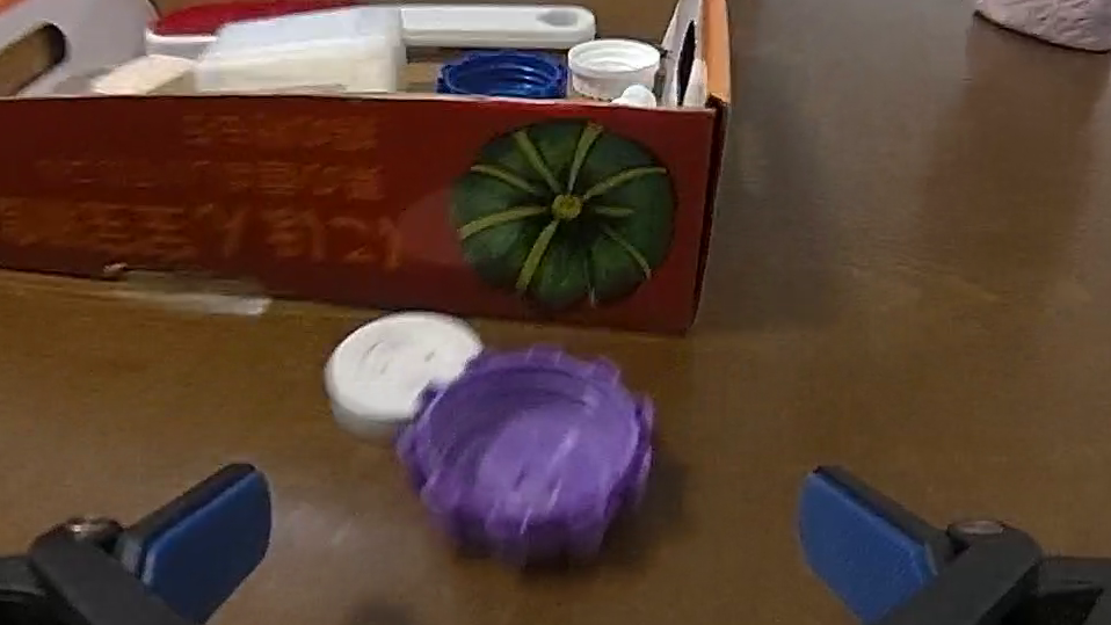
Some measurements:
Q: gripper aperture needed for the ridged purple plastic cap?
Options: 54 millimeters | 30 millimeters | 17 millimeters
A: 54 millimeters
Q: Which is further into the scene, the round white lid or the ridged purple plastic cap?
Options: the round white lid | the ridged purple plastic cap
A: the round white lid
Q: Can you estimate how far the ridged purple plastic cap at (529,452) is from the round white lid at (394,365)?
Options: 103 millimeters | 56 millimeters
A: 56 millimeters
